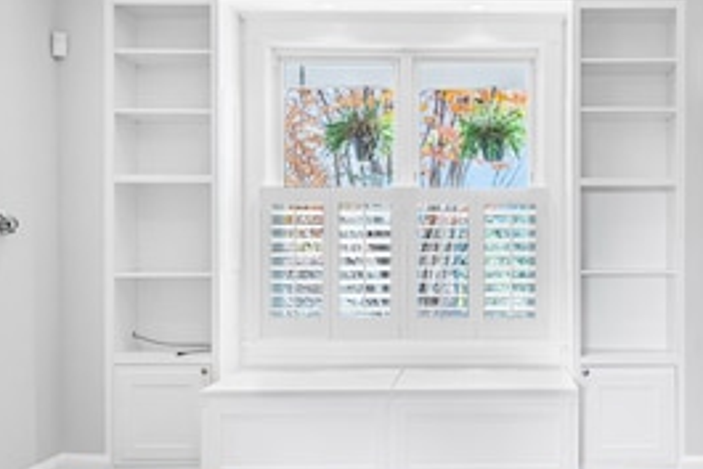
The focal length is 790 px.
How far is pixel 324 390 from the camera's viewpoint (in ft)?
12.3

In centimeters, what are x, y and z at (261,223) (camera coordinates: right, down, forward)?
(-45, -5, 439)

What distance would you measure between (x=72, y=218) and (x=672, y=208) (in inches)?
118

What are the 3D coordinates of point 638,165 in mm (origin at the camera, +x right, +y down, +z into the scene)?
(1511, -363, 3991)

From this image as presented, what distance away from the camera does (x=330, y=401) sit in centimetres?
375

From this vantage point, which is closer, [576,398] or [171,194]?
[576,398]

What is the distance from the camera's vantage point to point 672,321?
3776 millimetres

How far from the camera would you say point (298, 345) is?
4327 millimetres

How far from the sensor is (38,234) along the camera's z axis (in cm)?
408

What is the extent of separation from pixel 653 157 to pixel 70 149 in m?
2.94

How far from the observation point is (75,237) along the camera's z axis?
4.22m

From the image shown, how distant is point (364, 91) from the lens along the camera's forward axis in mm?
4421

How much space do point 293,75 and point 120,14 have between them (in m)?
0.89

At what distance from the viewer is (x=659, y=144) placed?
13.0 ft

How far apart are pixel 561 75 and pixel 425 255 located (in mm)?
1210

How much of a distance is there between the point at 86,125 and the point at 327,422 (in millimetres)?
1889

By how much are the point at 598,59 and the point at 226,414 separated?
8.10 feet

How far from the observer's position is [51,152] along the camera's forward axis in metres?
4.19

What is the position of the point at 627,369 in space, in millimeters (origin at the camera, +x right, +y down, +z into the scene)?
(1377, 676, 3764)

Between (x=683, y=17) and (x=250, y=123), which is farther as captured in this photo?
(x=250, y=123)
